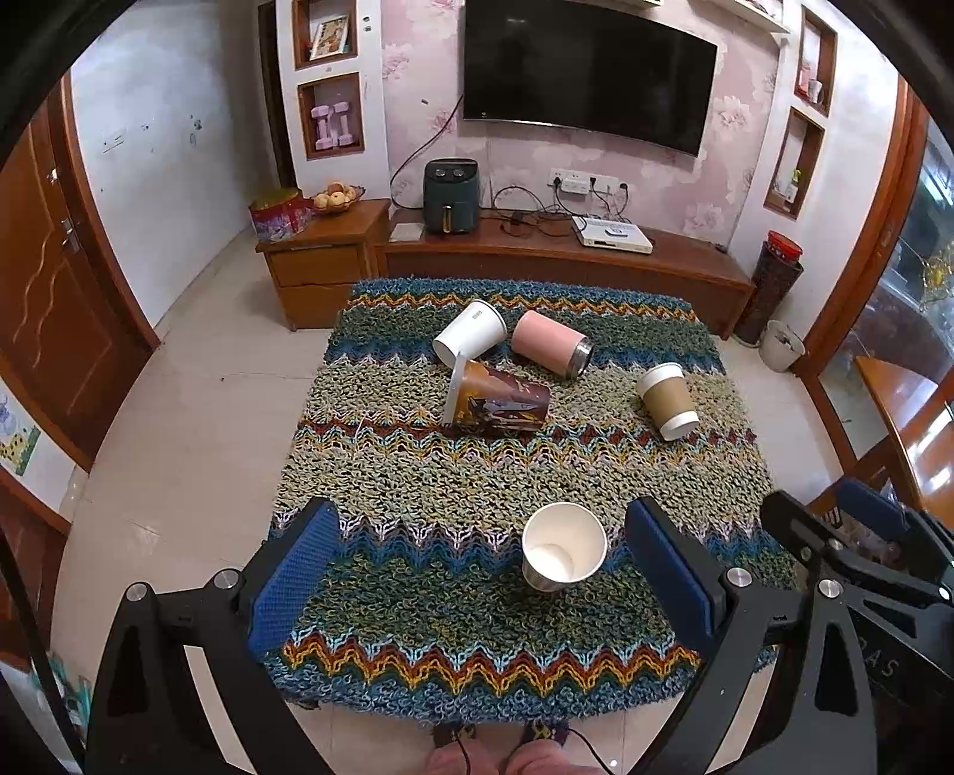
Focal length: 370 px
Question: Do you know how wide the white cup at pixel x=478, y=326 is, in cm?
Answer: 6.1 centimetres.

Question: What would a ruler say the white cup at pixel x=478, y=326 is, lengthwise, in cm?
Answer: 10.0 centimetres.

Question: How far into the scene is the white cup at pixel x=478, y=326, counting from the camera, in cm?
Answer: 48.1 centimetres.

